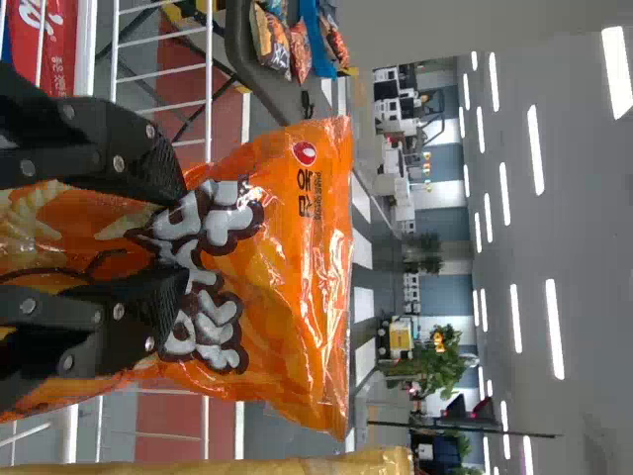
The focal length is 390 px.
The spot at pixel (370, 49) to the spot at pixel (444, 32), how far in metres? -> 0.380 m
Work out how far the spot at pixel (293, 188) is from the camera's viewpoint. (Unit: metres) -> 0.164 m
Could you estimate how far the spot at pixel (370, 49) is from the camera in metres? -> 2.069 m
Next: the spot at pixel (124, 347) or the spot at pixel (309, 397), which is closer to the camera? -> the spot at pixel (124, 347)
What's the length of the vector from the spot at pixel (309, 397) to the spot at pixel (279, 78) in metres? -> 1.123 m
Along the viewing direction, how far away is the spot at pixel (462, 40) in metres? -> 1.983 m
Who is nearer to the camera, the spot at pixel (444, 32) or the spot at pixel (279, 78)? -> the spot at pixel (279, 78)
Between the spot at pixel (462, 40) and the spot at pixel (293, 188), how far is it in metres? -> 2.195 m
